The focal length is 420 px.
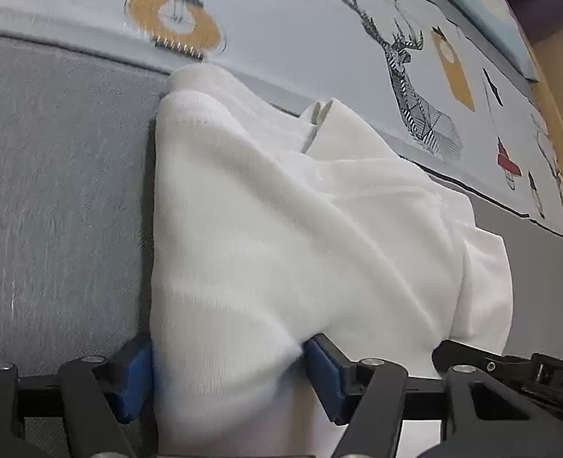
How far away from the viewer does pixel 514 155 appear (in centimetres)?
59.1

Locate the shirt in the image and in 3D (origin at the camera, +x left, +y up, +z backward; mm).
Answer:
(293, 246), at (-5, -7, -165)

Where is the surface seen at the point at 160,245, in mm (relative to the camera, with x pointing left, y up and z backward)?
(43, -6, -148)

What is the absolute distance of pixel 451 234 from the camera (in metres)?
0.22

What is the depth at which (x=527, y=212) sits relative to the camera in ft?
1.81

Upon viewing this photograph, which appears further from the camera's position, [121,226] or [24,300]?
[121,226]

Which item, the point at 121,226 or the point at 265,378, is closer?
the point at 265,378

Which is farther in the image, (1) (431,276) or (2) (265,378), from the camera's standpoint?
(1) (431,276)

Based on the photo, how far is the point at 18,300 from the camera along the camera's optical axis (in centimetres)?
13.3

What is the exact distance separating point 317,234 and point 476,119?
0.44 metres

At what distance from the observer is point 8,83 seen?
150 millimetres

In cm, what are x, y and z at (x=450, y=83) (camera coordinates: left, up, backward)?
(-21.6, 18.3, -48.5)

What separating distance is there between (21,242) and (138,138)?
0.07 metres

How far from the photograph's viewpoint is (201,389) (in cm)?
13.0

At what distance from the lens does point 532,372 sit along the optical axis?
19.4 cm

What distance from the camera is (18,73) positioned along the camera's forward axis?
6.08 inches

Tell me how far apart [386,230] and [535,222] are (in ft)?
1.67

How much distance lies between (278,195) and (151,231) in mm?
58
